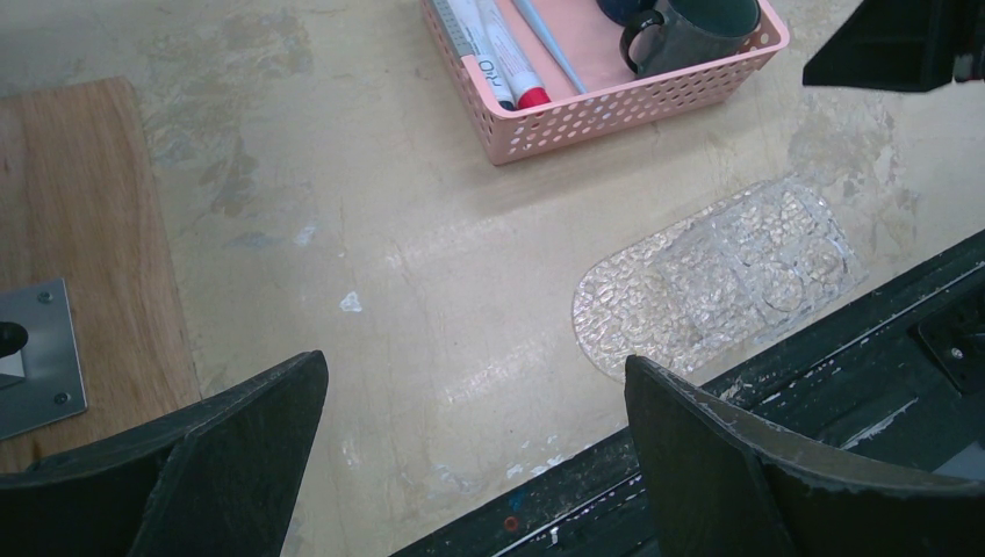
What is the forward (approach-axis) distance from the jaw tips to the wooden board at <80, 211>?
21.0 centimeters

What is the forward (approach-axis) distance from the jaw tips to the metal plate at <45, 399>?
8.0 centimeters

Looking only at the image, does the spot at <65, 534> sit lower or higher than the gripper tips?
lower

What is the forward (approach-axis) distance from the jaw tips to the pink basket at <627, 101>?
31.9 centimeters

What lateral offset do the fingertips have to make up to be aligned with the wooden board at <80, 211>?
left by 31.1 centimeters

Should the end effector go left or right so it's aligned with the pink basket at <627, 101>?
right

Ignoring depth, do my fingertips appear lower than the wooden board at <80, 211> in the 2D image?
yes

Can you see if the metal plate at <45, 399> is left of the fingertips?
yes

